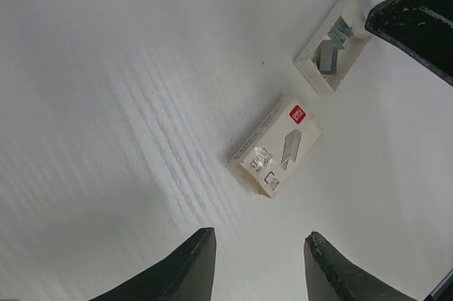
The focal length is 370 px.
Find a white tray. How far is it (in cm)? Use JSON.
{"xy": [351, 17], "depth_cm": 23.2}
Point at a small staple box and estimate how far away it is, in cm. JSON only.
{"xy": [276, 145], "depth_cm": 20.6}
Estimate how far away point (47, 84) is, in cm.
15.4
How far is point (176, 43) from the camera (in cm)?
18.2
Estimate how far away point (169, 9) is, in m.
0.177
